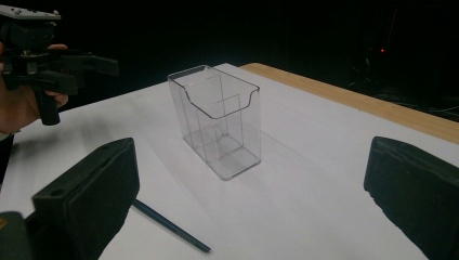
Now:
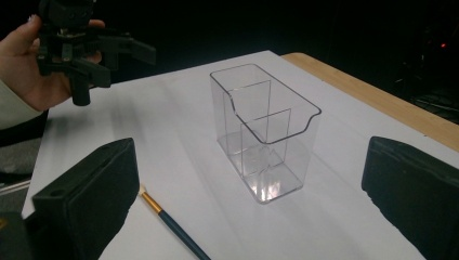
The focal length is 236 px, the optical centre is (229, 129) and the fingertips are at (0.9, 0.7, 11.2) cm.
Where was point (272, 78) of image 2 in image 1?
[221, 72]
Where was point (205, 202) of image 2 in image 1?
[174, 188]
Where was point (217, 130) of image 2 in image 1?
[181, 130]
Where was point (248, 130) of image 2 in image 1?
[202, 112]
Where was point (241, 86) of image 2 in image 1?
[195, 81]
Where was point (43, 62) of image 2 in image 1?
[9, 77]
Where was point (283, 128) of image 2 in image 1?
[232, 108]
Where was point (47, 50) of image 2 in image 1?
[11, 67]
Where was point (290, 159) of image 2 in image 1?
[248, 143]
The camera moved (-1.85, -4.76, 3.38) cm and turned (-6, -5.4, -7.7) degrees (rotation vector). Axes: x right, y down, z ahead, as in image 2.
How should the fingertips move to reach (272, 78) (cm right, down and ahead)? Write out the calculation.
Match in image 1: (221, 72)
Lens distortion: small
Without the rotation = (221, 72) rotated by (6, 5.4, 7.7) degrees = (253, 46)
Disparity in y = 46 - 78 = -32 px
Pixels from centre = 46 - 129 = -83 px
Depth = (focal length × move down - pixels from centre × move ahead) / disparity = (236 × (-4.76) - (-83) × 3.38) / (-32) = (-1123.36 - (-280.54)) / (-32) = -842.82 / (-32) = 26.3 cm
Right of the camera = (x - centre x) × depth / focal length = (272 - 229) × 26.3 / 236 = 4.8 cm
Down from the camera = (y - centre y) × depth / focal length = (78 - 129) × 26.3 / 236 = -5.7 cm
Offset = (right, down, depth) - fingertips = (4.8, -5.7, 26.3) - (0.9, 0.7, 11.2) = (3.9, -6.4, 15.1) cm
Between the fingers? no
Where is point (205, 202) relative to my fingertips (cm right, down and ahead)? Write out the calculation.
Match in image 1: (174, 188)
Lens distortion: small
Without the rotation = (174, 188) rotated by (6, 5.4, 7.7) degrees = (192, 155)
Disparity in y = 155 - 202 = -47 px
Pixels from centre = 155 - 129 = 26 px
Depth = (focal length × move down - pixels from centre × move ahead) / disparity = (236 × (-4.76) - 26 × 3.38) / (-47) = (-1123.36 - 87.88) / (-47) = -1211.24 / (-47) = 25.8 cm
Right of the camera = (x - centre x) × depth / focal length = (205 - 229) × 25.8 / 236 = -2.6 cm
Down from the camera = (y - centre y) × depth / focal length = (202 - 129) × 25.8 / 236 = 8.0 cm
Offset = (right, down, depth) - fingertips = (-2.6, 8.0, 25.8) - (0.9, 0.7, 11.2) = (-3.5, 7.3, 14.6) cm
Between the fingers? no
